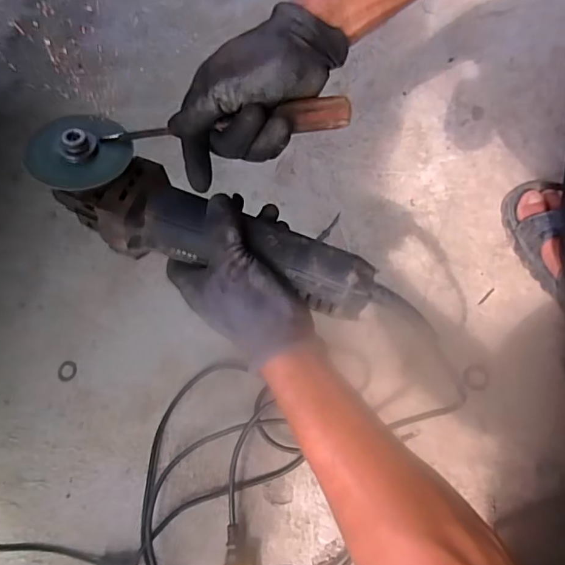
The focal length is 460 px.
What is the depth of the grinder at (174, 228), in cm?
36.9
